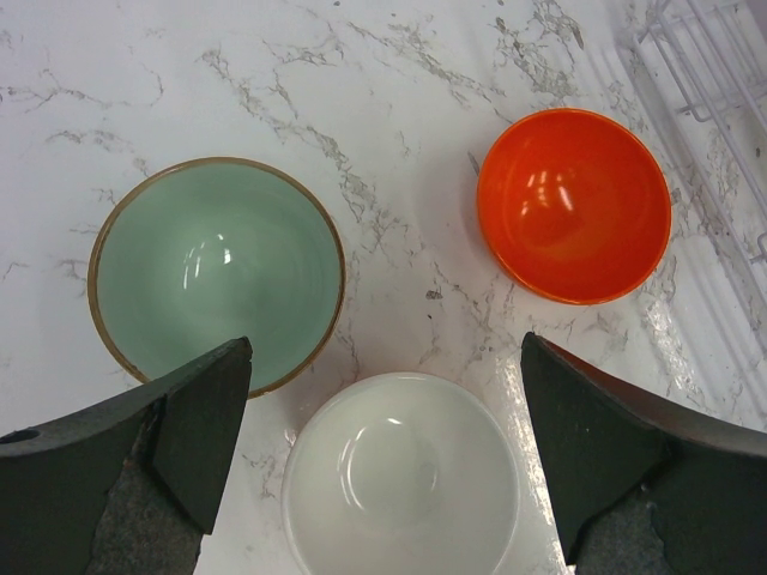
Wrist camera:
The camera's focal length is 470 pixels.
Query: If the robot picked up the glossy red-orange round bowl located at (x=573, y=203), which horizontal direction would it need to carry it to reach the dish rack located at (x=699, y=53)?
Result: right
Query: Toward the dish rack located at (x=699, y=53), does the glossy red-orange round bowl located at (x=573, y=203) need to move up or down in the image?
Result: up
